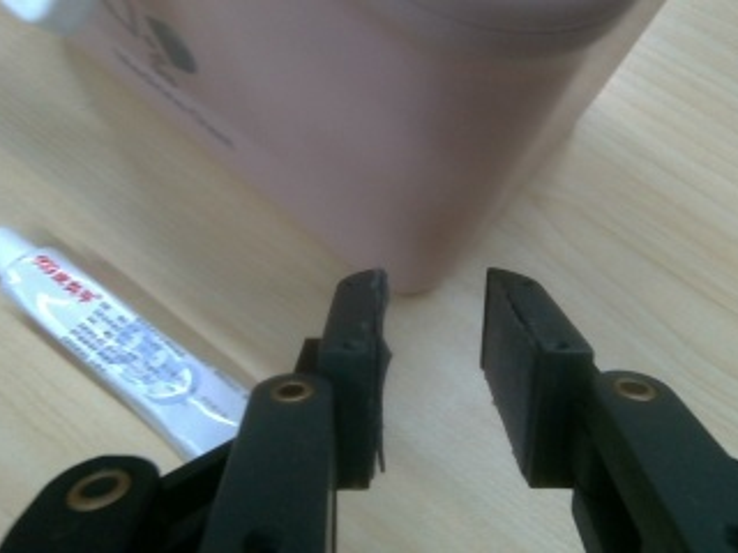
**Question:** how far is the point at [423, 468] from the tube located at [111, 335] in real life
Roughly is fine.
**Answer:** Approximately 111 mm.

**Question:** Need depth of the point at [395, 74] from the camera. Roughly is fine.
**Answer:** Approximately 89 mm.

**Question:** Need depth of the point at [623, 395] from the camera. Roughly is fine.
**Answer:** Approximately 66 mm.

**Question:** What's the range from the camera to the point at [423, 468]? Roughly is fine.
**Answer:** Approximately 169 mm.

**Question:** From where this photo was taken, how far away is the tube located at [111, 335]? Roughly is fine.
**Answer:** Approximately 162 mm.

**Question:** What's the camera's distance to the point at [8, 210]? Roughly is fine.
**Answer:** Approximately 193 mm.

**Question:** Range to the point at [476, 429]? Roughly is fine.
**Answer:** Approximately 174 mm.

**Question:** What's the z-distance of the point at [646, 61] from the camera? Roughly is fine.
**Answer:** Approximately 242 mm.

